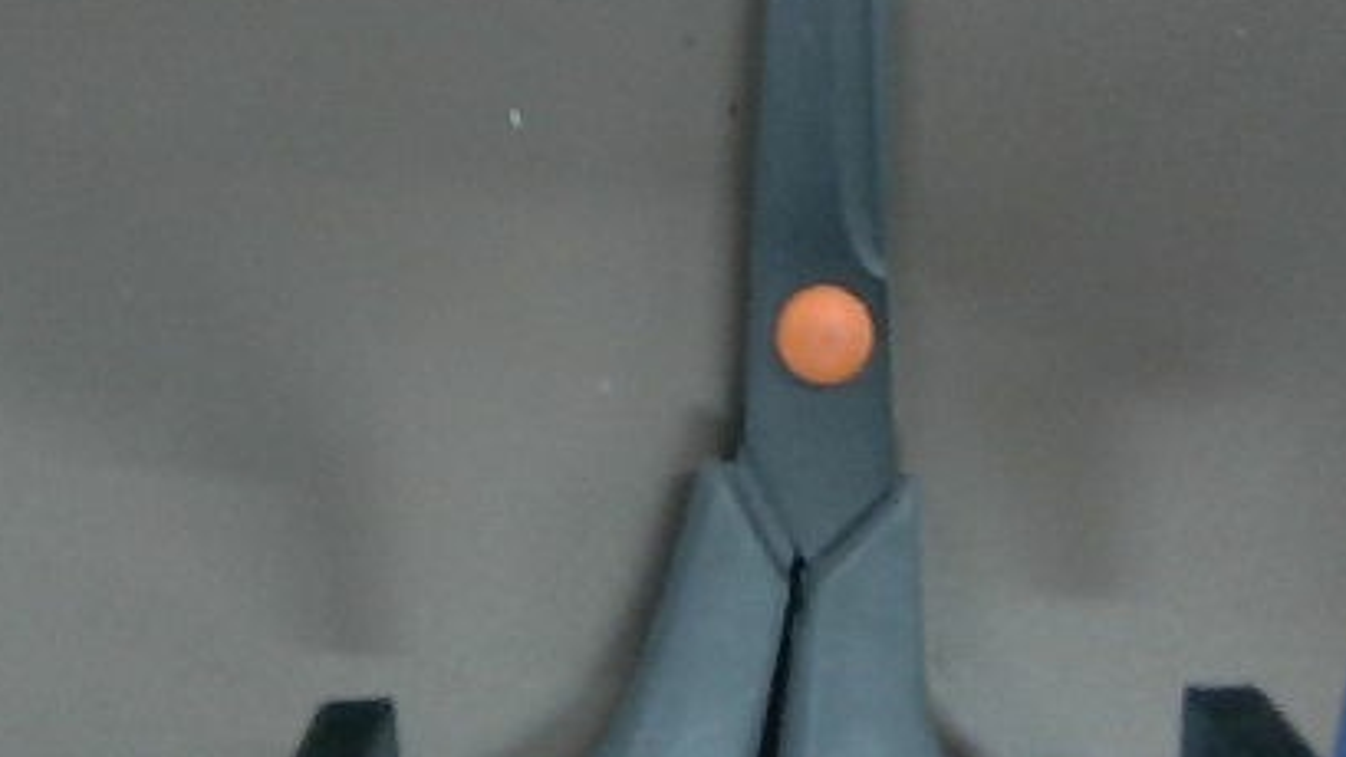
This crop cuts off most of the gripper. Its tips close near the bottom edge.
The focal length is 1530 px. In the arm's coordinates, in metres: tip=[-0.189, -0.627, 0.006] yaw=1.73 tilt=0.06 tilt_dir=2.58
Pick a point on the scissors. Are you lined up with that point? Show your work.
Scissors: pixel (824, 337)
Where the gripper would land: (781, 740)
Gap right in the image ~ 0.005 m
Gap up in the image ~ 0.044 m
Image right, in the arm's axes = (cos(yaw), sin(yaw)) = (cos(1.73), sin(1.73)) = (-0.159, 0.987)
Image up, in the arm's axes = (-sin(yaw), cos(yaw)) = (-0.987, -0.159)
Move = gap right * image right + gap up * image up = 0.005 * (-0.159, 0.987) + 0.044 * (-0.987, -0.159) = (-0.044, -0.002) m
New position = tip + move = (-0.189, -0.627) + (-0.044, -0.002) = (-0.233, -0.629) m
Length of the move = sqrt((-0.044)**2 + (-0.002)**2) = 0.044 m
Lined up (within 0.02 m)? 0.044 >= 0.02, so no
